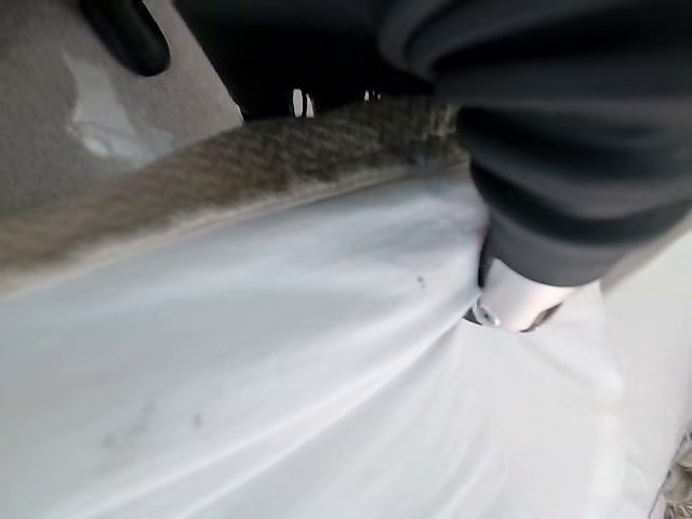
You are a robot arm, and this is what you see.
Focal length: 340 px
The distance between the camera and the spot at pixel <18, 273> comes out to 12 cm.
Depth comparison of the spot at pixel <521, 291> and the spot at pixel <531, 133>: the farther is the spot at pixel <521, 291>.
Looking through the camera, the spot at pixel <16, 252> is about 12 cm away.
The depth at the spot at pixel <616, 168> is 9 cm.
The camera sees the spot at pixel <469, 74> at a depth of 7 cm.
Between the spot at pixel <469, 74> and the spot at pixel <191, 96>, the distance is 77 cm.
